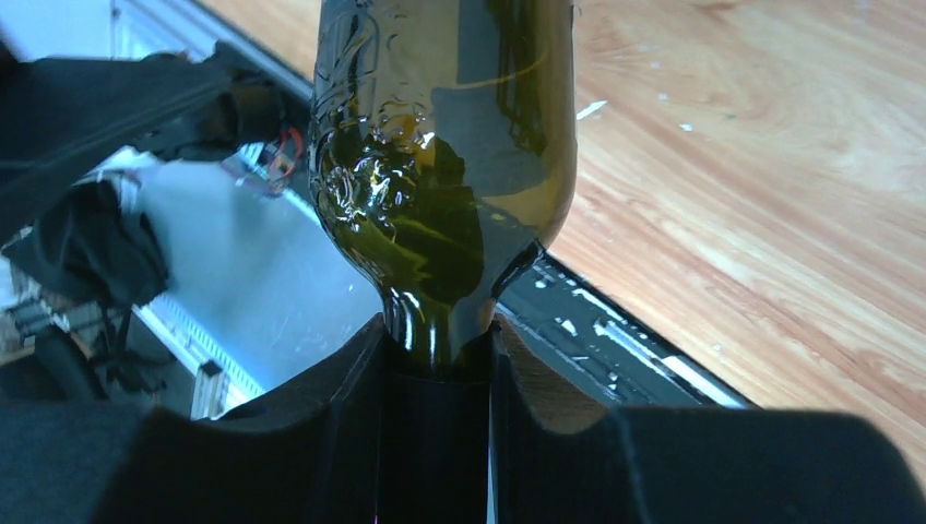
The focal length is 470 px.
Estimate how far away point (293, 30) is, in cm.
46.6
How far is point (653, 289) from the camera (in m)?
0.362
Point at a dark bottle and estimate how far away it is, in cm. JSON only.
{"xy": [444, 130], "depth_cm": 10.2}
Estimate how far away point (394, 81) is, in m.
0.104
